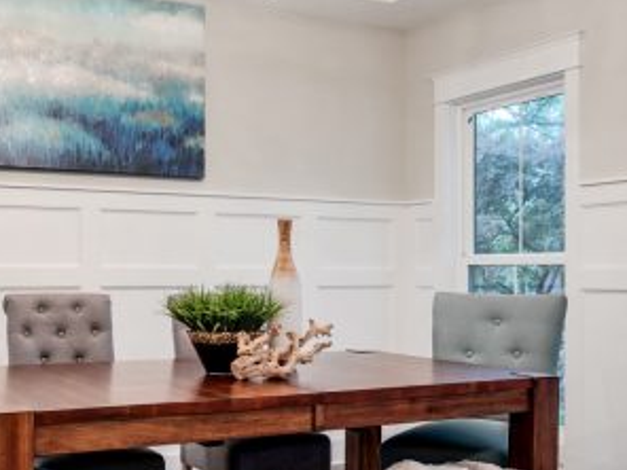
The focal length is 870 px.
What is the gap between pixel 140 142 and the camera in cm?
436

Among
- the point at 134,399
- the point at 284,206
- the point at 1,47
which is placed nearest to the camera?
the point at 134,399

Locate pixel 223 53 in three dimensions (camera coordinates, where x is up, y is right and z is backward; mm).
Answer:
(972, -486, -4667)

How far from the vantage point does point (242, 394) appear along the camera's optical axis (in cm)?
216

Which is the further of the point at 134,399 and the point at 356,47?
the point at 356,47

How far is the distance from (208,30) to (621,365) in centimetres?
262

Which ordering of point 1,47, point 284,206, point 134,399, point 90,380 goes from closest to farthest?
point 134,399
point 90,380
point 1,47
point 284,206

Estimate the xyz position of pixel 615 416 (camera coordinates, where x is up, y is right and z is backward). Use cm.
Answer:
(-79, 131, -389)

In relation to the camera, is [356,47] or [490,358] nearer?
[490,358]

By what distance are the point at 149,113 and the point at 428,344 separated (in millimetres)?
2034

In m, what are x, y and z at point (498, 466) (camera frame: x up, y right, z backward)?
(-0.71, 0.56, -2.68)

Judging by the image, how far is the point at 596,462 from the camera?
396cm

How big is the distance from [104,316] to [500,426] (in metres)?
1.53

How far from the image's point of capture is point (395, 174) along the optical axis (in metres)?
5.26

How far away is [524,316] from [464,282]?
174 cm

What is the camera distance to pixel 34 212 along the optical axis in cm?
412

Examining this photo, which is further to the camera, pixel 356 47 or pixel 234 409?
pixel 356 47

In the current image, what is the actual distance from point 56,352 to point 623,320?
94.7 inches

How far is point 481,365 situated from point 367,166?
2150 mm

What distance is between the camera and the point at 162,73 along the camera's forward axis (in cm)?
443

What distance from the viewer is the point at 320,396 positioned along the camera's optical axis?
7.27 ft

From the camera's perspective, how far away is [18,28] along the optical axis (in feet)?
13.3

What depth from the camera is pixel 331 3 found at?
474cm
